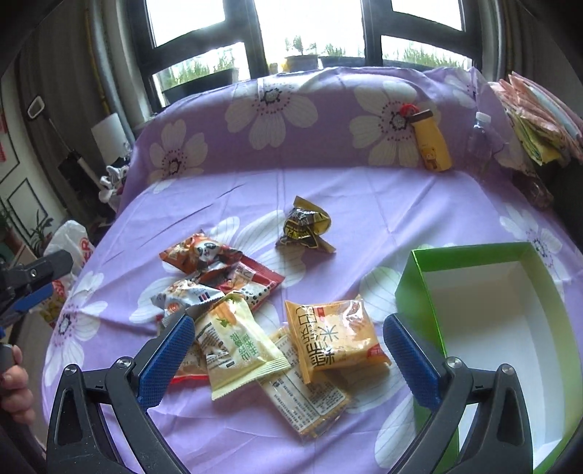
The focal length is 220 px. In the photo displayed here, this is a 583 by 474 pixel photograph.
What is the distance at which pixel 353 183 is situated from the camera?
0.388 m

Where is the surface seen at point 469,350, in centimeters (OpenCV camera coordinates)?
(18.9, 10.6, 16.1)

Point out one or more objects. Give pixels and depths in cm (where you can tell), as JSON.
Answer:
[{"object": "purple flowered cloth", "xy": [364, 196], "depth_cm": 35.8}, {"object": "cream-and-green packet", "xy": [237, 346], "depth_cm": 18.9}, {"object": "yellow bottle", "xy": [431, 146], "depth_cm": 37.8}, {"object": "clear water bottle", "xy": [481, 142]}, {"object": "green box", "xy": [419, 281], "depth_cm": 16.4}, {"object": "orange panda packet", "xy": [198, 256], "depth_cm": 26.2}]

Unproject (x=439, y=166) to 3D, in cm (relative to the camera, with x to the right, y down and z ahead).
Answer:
(32.9, -18.2, 38.7)

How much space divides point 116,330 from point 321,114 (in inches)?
22.16

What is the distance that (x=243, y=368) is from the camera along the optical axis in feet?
0.586

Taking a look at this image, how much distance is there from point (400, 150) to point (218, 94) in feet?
1.575

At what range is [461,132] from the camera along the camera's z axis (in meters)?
0.354

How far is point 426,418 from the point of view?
0.377 feet

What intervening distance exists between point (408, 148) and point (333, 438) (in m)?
0.546

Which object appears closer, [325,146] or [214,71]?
[325,146]

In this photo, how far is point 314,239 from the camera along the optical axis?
0.913 ft

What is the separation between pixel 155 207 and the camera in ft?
1.398

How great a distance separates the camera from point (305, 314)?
0.191m

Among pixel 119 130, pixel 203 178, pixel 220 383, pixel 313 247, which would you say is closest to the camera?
pixel 220 383

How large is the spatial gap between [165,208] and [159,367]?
0.429 metres

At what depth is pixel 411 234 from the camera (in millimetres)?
277
